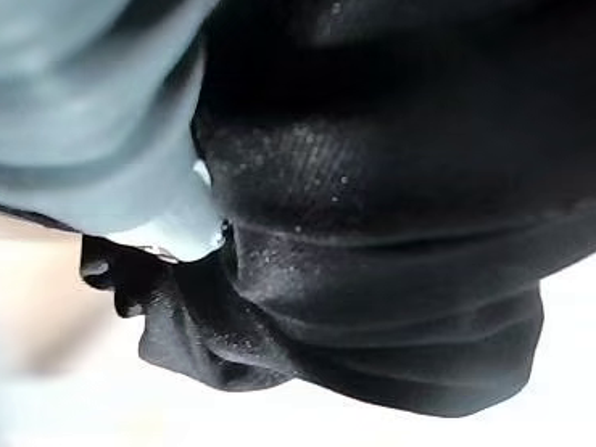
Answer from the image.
3D distance between the surface at (517, 225) and the surface at (160, 238): 7 centimetres.
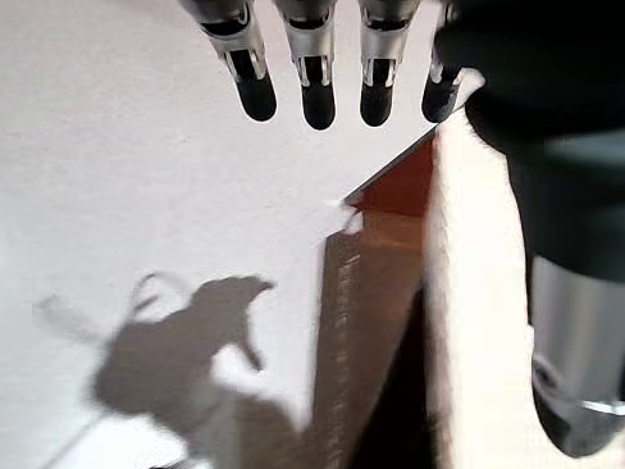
3D distance between the surface at (137, 287) and the surface at (7, 68): 37 centimetres.
